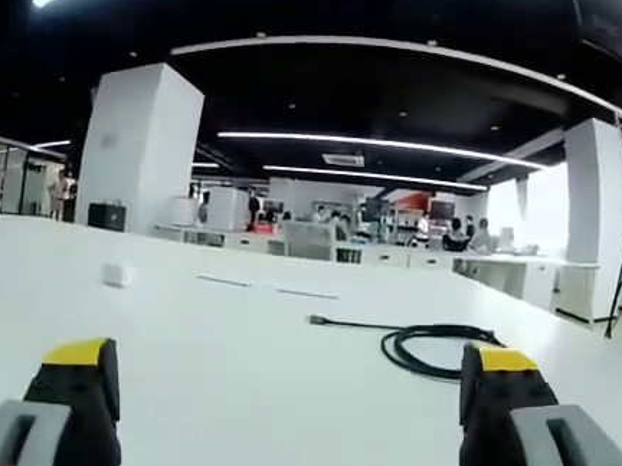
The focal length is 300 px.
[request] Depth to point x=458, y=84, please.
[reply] 10.0 feet.
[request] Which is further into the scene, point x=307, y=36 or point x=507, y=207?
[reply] Point x=507, y=207.
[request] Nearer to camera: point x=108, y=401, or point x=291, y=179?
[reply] Point x=108, y=401.
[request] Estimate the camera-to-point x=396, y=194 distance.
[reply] 18.8 feet.
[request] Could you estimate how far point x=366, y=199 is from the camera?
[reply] 18.6 feet.
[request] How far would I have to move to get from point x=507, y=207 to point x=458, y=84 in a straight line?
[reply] 11.1 feet.
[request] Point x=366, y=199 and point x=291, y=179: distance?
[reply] 4.9 feet.
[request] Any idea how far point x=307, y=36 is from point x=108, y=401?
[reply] 10.1 feet.
